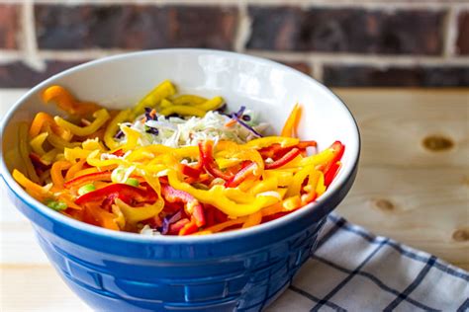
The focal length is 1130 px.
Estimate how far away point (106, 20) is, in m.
1.194
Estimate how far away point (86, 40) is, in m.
1.207
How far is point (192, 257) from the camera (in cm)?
68.4
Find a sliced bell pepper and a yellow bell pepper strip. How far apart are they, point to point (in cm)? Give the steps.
Sliced bell pepper: at (121, 194), depth ≈ 74.4 cm
Yellow bell pepper strip: at (221, 197), depth ≈ 72.9 cm
Offset across the image ≈ 6.6 cm
Depth offset = 74.4 − 72.9 = 1.5 cm
Total distance = √(offset across the image² + depth offset²) = √(6.6² + 1.5²) = 6.8 cm
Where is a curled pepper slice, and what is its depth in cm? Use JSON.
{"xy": [67, 101], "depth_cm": 85.0}
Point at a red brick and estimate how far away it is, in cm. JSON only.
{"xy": [136, 26], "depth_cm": 119.4}
